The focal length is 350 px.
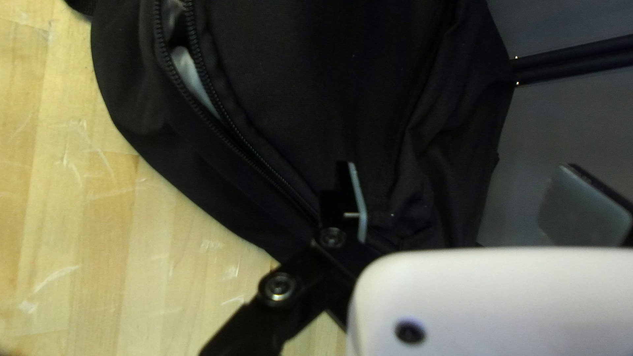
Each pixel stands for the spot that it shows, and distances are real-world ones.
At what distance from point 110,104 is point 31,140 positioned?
1.89 inches

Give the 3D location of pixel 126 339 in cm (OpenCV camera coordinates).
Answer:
(-12.6, 11.2, 23.5)

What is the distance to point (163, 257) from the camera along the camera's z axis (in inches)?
9.80

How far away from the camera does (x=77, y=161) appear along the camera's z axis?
0.717 feet

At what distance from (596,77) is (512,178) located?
0.20 meters

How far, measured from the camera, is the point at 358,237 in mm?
110

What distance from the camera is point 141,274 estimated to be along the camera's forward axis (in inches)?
9.47

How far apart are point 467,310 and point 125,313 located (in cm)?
23.9

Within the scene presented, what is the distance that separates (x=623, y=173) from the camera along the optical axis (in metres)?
0.51

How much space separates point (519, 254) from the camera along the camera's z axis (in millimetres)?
79

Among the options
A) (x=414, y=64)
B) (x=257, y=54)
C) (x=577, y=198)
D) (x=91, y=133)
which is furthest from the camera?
(x=414, y=64)

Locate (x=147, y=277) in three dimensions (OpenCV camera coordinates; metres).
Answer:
(-0.115, 0.072, 0.243)

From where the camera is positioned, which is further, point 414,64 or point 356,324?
point 414,64

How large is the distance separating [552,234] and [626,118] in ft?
1.77

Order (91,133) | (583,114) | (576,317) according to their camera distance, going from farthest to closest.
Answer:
(583,114) → (91,133) → (576,317)

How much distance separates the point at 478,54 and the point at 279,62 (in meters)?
0.25

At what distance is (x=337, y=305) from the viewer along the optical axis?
109 millimetres

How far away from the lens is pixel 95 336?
0.22 metres

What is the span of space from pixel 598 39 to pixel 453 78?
393 millimetres

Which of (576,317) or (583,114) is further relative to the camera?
(583,114)

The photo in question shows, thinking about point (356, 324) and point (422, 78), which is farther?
point (422, 78)

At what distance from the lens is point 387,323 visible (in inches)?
2.60

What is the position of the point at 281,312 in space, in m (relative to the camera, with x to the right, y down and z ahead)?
(-0.008, 0.036, 0.090)
